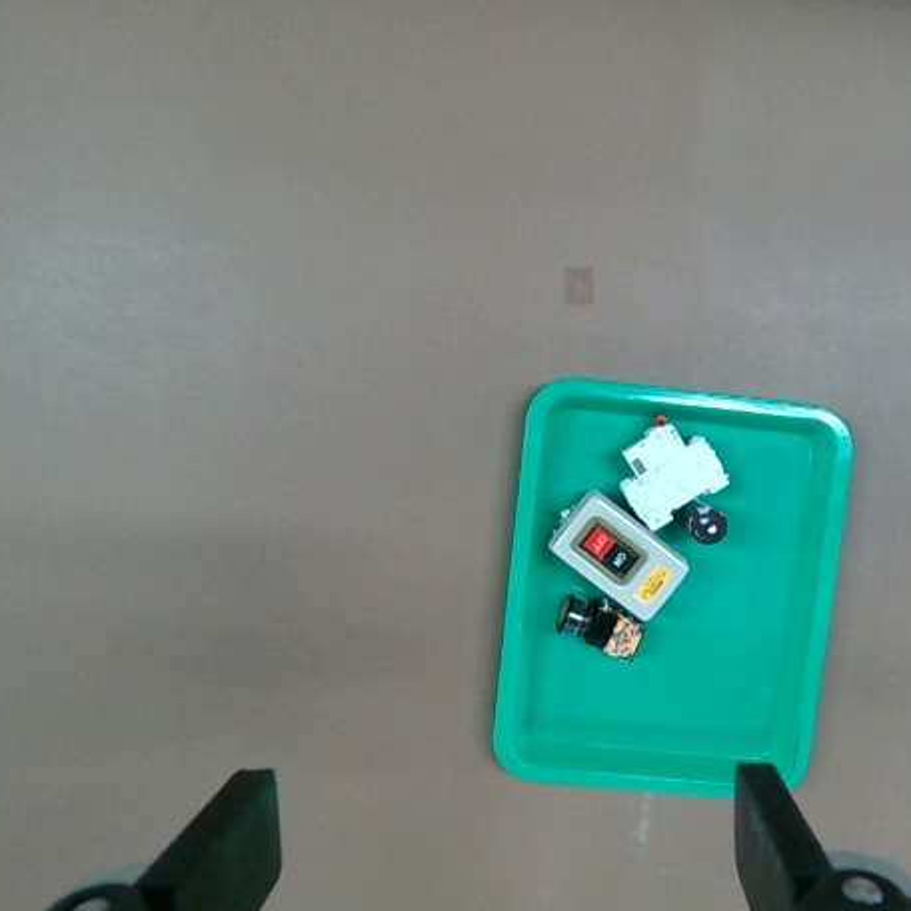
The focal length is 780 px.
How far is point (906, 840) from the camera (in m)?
0.683
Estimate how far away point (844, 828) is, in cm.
68.0
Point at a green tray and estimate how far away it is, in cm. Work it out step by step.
Position in the image: (720, 690)
Edge pixels: (650, 790), (693, 392)
Size in the image = √((693 - 650)² + (790 - 392)²) = 400 px
Actual size ≈ 32.6 cm
Depth = focal length · actual size / size in the image = 780 · 32.6 / 400 = 63.6 cm
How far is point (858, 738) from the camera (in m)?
0.672
